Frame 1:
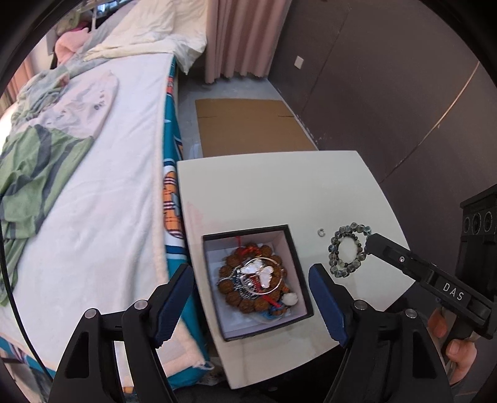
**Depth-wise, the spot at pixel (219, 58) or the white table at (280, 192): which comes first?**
The white table at (280, 192).

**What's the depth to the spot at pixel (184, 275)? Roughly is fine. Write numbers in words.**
Ten centimetres.

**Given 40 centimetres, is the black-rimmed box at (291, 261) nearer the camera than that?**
Yep.

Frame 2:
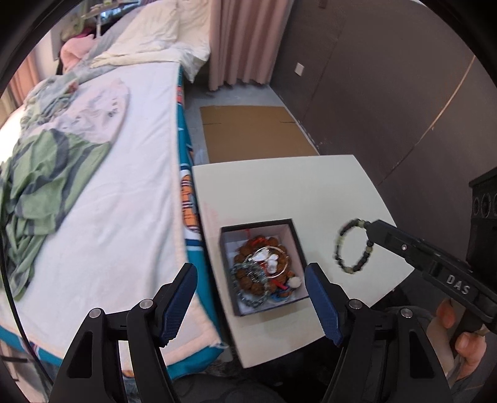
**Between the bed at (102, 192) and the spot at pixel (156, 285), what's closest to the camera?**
The spot at pixel (156, 285).

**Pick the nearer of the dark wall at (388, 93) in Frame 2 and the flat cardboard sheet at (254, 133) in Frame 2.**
The dark wall.

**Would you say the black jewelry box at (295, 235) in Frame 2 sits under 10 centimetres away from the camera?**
Nope.

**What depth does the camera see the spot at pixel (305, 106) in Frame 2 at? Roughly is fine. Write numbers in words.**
One hundred eighteen centimetres.

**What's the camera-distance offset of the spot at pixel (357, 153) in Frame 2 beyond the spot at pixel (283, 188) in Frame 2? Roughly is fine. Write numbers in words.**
Forty-eight centimetres.

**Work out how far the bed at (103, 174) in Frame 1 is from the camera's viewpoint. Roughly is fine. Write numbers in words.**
Twenty-seven centimetres.

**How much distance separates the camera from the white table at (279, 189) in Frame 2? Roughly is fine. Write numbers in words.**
Thirty-eight centimetres.

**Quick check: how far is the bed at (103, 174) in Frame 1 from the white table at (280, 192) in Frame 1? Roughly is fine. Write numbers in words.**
Thirty-three centimetres.

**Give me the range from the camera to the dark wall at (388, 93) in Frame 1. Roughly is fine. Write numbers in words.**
Fifty-four centimetres.

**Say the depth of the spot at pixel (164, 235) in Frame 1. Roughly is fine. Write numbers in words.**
Twenty-six centimetres.

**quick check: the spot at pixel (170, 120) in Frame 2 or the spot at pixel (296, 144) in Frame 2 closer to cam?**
The spot at pixel (170, 120) in Frame 2.

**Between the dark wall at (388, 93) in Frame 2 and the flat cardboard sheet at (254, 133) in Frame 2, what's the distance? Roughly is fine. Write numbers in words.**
Eighty-four centimetres.

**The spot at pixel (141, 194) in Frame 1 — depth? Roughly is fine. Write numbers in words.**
Twenty-seven centimetres.

